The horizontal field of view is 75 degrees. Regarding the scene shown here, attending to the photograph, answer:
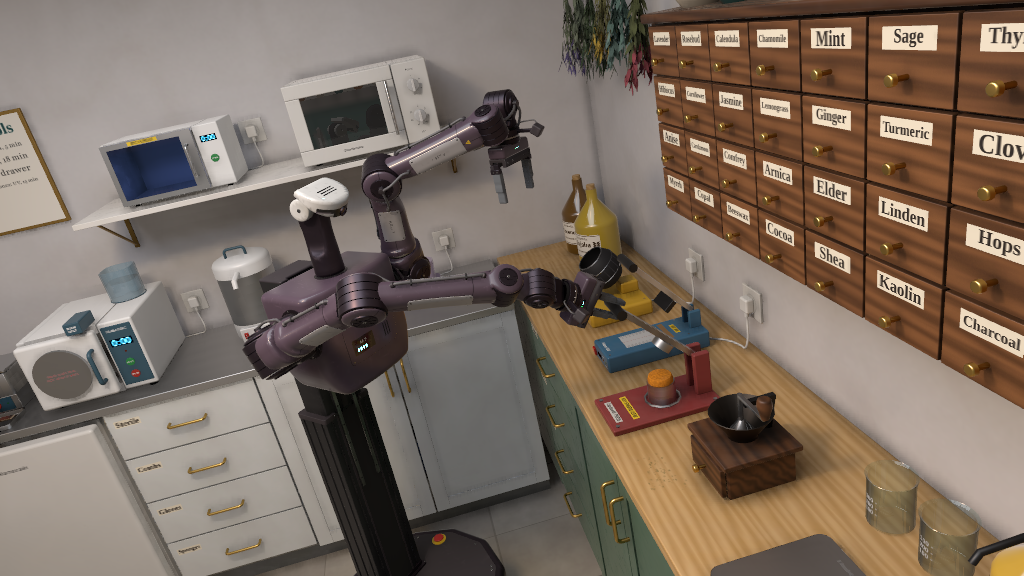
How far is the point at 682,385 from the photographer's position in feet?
5.343

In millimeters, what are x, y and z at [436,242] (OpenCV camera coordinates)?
(-307, -185, 2712)

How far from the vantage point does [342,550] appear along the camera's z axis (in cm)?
262.7

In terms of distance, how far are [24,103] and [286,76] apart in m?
0.869

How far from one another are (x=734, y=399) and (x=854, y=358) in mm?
257

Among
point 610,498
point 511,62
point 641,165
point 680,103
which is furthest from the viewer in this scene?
point 511,62

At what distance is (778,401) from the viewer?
59.99 inches

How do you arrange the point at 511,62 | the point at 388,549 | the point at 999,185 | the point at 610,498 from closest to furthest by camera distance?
the point at 999,185, the point at 610,498, the point at 388,549, the point at 511,62

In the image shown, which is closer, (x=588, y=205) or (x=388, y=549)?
(x=388, y=549)

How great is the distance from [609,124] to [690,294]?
2.493 ft

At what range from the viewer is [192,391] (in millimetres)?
2215

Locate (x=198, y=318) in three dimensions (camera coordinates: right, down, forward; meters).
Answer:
(-1.242, 0.121, 2.638)

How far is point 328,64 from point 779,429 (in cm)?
195.7

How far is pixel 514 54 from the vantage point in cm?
252.8

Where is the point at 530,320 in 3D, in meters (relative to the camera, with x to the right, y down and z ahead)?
(0.062, 0.108, 2.217)

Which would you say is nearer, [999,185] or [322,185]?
[999,185]

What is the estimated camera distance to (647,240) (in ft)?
7.871

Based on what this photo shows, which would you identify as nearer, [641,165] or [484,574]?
[484,574]

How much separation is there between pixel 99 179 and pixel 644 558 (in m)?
2.235

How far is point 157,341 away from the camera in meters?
2.318

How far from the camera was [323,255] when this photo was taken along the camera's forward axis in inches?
60.96

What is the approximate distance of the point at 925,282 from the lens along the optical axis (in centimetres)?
82.9

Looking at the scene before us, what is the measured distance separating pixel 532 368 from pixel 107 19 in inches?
75.68
